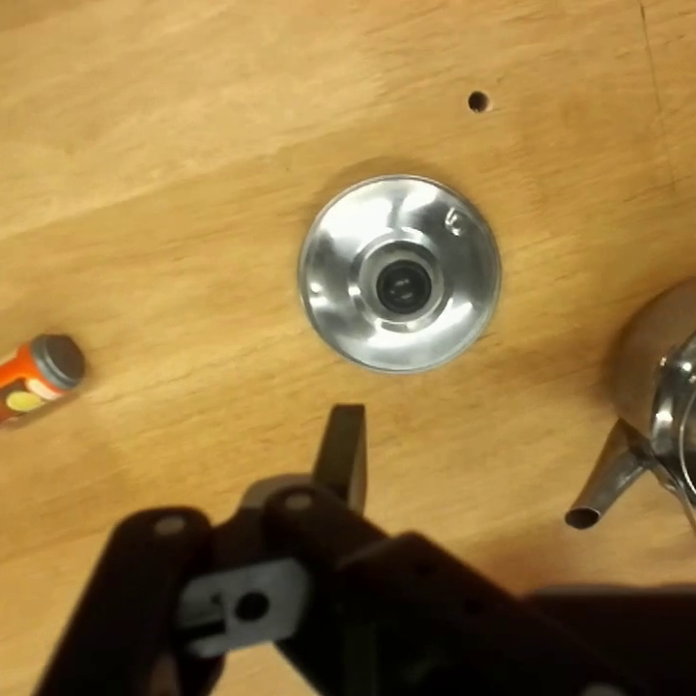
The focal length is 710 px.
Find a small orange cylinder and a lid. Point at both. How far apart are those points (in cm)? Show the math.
Small orange cylinder: pixel (15, 384), depth ≈ 31.6 cm
Lid: pixel (355, 320), depth ≈ 33.4 cm
Offset across the image ≈ 15.2 cm
Depth offset = 33.4 − 31.6 = 1.8 cm
Total distance = √(offset across the image² + depth offset²) = √(15.2² + 1.8²) = 15.3 cm
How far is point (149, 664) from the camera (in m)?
0.080
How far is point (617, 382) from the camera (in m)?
0.357
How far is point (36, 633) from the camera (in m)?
0.392
